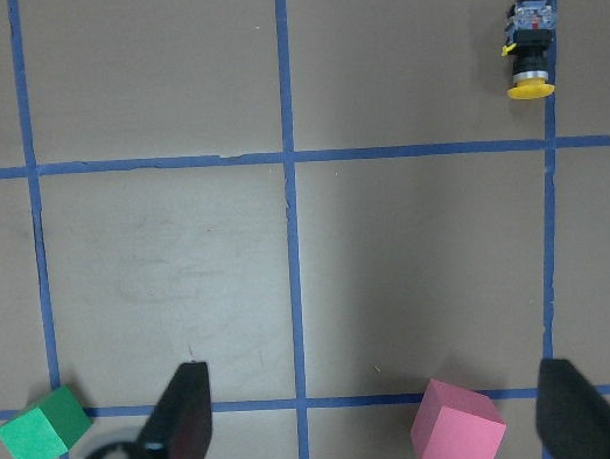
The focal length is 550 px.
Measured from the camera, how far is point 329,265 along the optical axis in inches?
20.08

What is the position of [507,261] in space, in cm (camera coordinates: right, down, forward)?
(18.9, 2.9, 50.0)

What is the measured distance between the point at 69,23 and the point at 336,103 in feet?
0.811

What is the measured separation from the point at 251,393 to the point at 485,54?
38.2 cm

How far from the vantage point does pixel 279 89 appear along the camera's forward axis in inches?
19.46

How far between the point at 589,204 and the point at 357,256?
0.219m

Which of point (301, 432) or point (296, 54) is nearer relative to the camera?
point (296, 54)

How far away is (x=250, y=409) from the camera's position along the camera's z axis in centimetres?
53.1

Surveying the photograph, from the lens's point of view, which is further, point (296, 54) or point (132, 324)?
point (132, 324)

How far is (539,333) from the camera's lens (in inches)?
19.94

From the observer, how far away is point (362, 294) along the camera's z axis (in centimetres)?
51.1

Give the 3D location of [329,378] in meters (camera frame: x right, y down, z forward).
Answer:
(0.024, 0.144, 0.522)

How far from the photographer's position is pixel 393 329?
1.684ft

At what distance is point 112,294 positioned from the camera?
525mm

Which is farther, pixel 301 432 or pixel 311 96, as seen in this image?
pixel 301 432

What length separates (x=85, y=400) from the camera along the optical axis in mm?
539

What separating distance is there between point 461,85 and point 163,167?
0.917 ft

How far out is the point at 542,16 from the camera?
447 mm

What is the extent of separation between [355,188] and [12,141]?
31.6 cm

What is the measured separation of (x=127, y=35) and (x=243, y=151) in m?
0.143

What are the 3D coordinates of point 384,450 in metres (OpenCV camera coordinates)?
(0.078, 0.216, 0.527)
